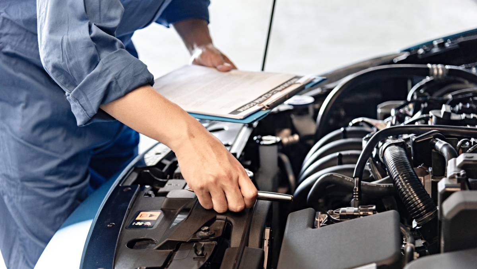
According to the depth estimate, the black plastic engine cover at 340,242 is 0.96 m from the camera.
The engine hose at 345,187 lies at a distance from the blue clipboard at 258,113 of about 0.18 m.
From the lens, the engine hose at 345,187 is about 1.16 m away.
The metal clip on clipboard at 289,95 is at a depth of 1.33 m.
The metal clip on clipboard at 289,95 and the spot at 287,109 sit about 0.19 m from each other.
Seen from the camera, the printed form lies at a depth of 1.34 m.
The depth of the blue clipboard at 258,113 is 1.22 m.
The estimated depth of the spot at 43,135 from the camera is 1.24 m.
